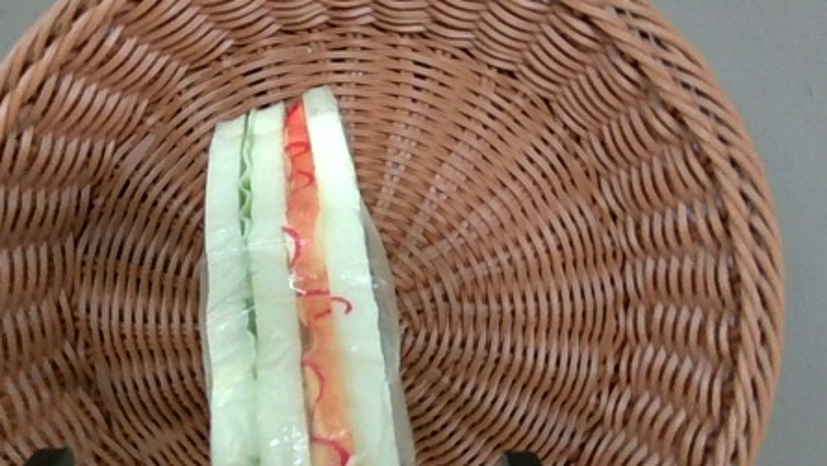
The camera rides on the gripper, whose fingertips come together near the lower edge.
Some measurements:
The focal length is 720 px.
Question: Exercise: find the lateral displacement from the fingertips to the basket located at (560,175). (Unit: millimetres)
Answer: right 95 millimetres

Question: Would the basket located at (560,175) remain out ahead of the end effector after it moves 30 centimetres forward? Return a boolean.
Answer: false

